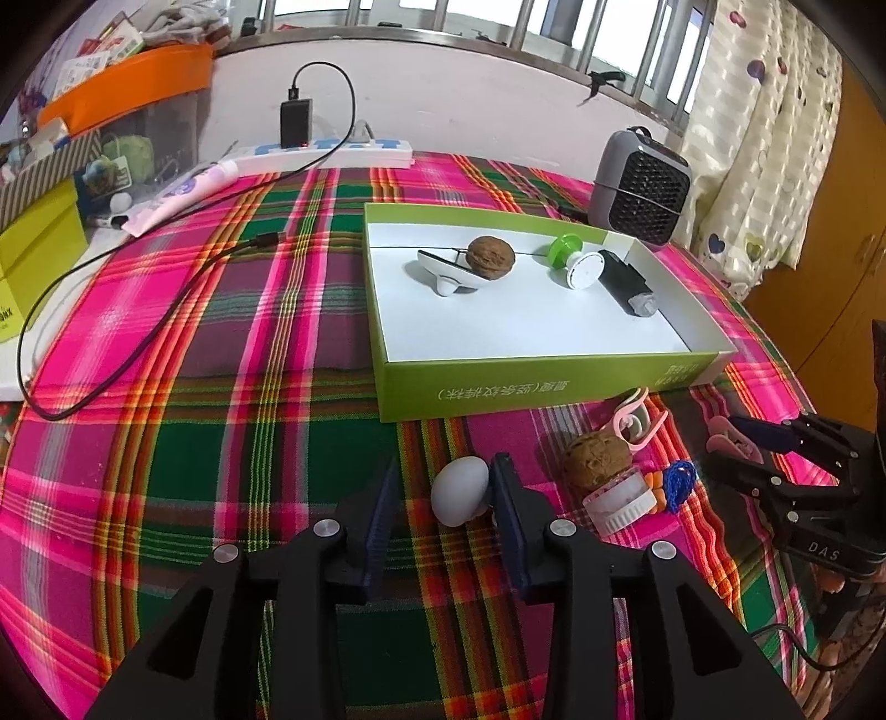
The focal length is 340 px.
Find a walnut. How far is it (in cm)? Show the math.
Position in the image: (490, 256)
Edges: (468, 246), (511, 267)
Size in pixels = √((511 - 468)² + (267 - 246)²) = 48 px
Real size ≈ 3.1 cm
Distance from the camera = focal length · real size / size in pixels = 340 · 3.1 / 48 = 22.0 cm
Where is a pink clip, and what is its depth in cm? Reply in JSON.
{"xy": [632, 423], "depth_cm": 15.1}
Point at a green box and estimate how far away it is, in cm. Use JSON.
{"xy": [527, 341], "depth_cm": 18.7}
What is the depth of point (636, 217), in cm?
29.9
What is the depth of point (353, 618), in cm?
8.9
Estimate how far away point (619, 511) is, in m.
0.106
